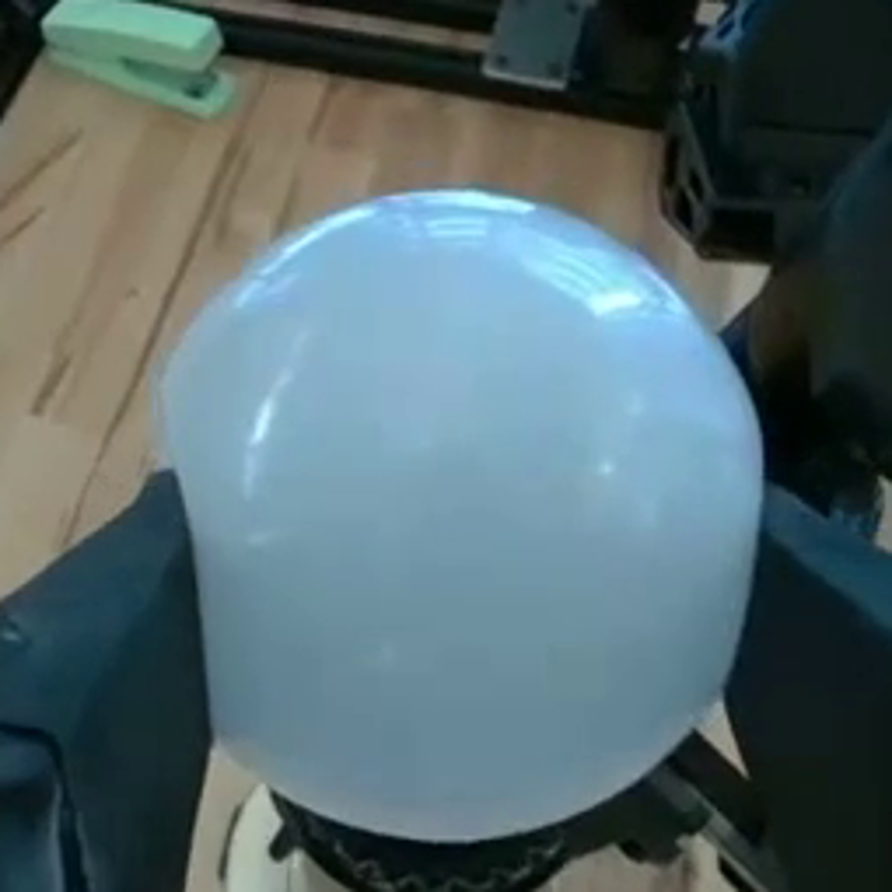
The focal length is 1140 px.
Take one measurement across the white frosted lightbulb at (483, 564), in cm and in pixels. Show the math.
True span ≈ 5.6 cm
Edge pixels: (411, 194), (534, 826)
Span in the image = √((534 − 411)² + (826 − 194)²) = 644 px
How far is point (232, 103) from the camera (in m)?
0.733
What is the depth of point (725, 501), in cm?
9.2
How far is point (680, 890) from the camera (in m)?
0.457
